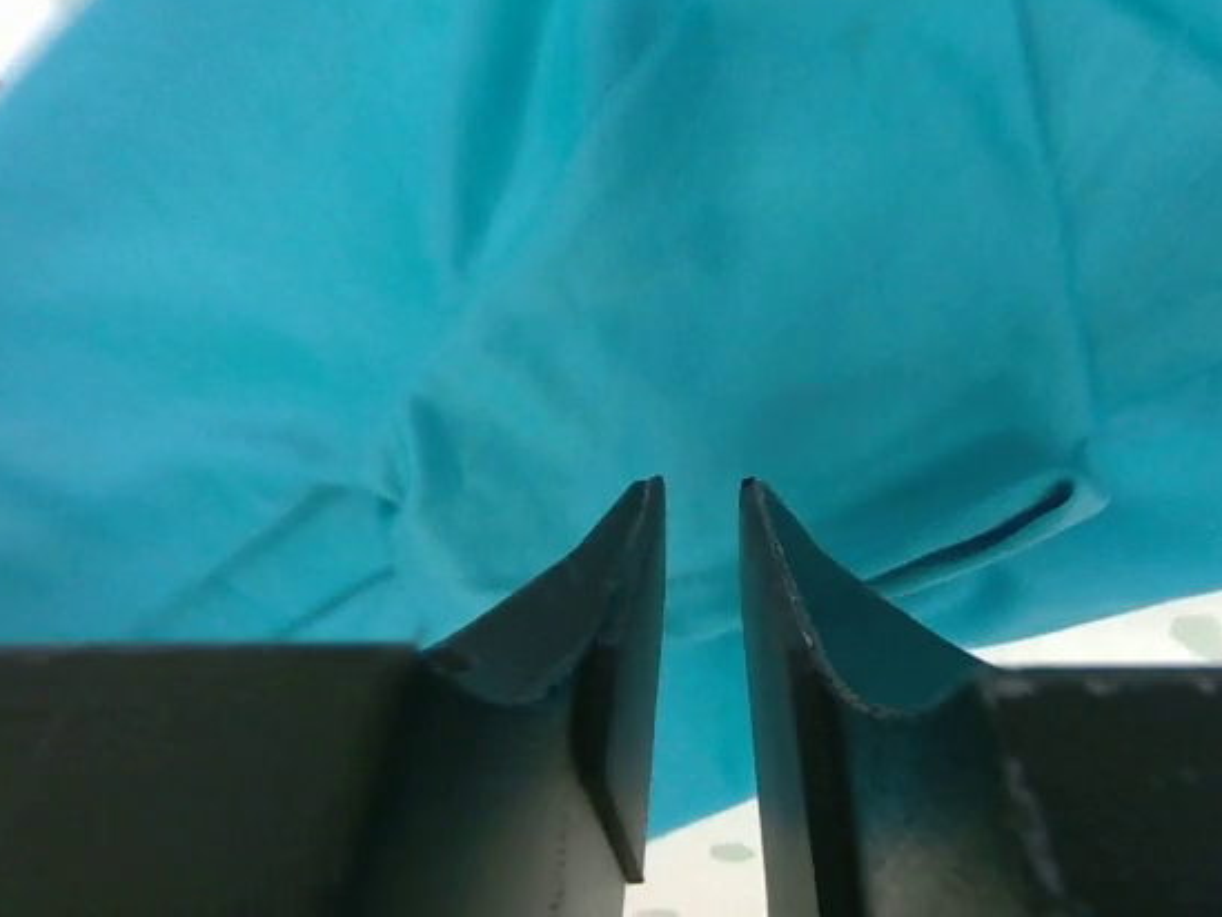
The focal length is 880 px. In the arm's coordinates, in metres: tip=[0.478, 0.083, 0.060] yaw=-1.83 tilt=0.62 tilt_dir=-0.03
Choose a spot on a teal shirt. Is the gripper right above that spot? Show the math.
Teal shirt: pixel (459, 192)
Where the gripper would land: (730, 430)
Error right in the picture: about -0.056 m
Error up in the picture: about 0.049 m
Picture right, in the arm's axes = (cos(yaw), sin(yaw)) = (cos(-1.83), sin(-1.83)) = (-0.256, -0.967)
Picture up, in the arm's axes = (-sin(yaw), cos(yaw)) = (0.967, -0.256)
Move = error right * picture right + error up * picture up = -0.056 * (-0.256, -0.967) + 0.049 * (0.967, -0.256) = (0.062, 0.042) m
Target = tip + move = (0.478, 0.083) + (0.062, 0.042) = (0.540, 0.125) m
Length of the move = sqrt(0.062^2 + 0.042^2) = 0.075 m
Lined up (within 0.02 m)? 0.075 >= 0.02, so no
